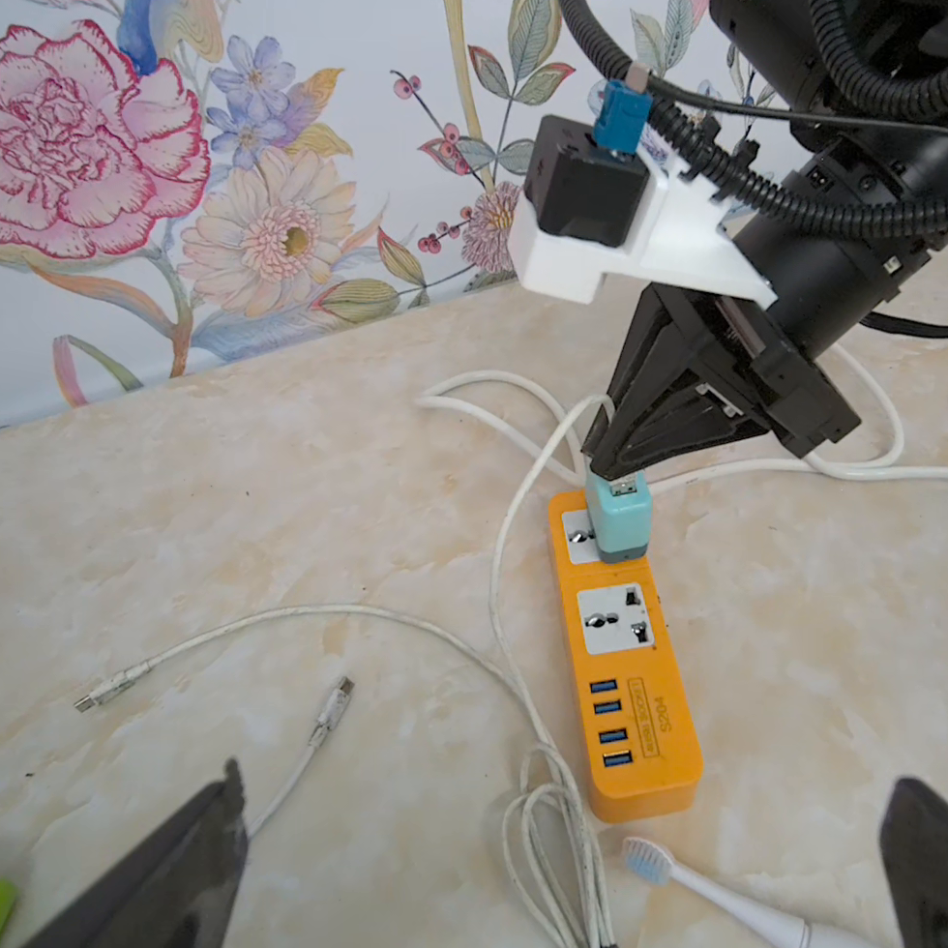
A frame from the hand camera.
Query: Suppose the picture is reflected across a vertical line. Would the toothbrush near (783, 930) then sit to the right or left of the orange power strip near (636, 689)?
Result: left
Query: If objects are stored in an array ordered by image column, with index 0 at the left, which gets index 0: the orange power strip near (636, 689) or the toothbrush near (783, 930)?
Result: the orange power strip
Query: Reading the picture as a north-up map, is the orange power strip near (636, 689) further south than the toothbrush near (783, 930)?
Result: no
